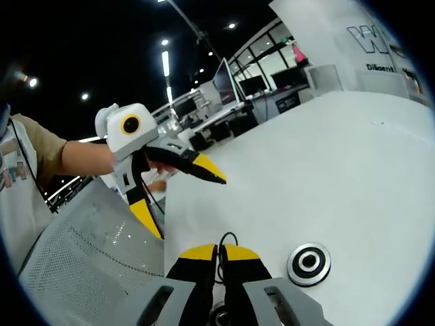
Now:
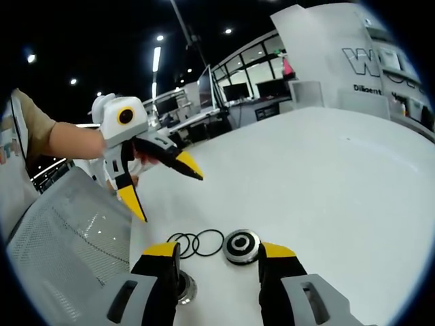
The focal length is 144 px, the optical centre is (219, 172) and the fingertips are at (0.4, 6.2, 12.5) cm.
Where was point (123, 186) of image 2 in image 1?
[135, 201]
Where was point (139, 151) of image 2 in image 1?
[153, 160]
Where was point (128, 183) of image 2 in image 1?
[140, 196]
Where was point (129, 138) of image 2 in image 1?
[139, 147]
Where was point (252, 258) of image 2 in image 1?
[321, 279]
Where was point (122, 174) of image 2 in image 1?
[134, 188]
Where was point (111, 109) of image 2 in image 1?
[114, 120]
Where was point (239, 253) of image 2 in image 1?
[305, 275]
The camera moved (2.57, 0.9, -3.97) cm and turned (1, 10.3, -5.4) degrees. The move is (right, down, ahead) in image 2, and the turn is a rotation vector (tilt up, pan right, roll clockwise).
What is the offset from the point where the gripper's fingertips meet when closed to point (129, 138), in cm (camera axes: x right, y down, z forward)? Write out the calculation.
In image 1: (139, 147)
Lens distortion: too large to triangulate
Depth by eye ~ 18.5 cm
Right of the camera ~ -13.7 cm
Down from the camera ~ -5.2 cm
From the fingertips = (right, down, depth) - fingertips = (-13.7, -5.2, 18.5) - (0.4, 6.2, 12.5) = (-14.1, -11.4, 6.0) cm
Between the fingers? no
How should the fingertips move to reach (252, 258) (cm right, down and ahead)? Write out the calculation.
In image 1: (321, 279)
Lens distortion: too large to triangulate
Depth by eye ~ 12.6 cm
Right of the camera ~ 3.4 cm
Down from the camera ~ 8.8 cm
From the fingertips = (right, down, depth) - fingertips = (3.4, 8.8, 12.6) - (0.4, 6.2, 12.5) = (3.0, 2.6, 0.1) cm
Between the fingers? no
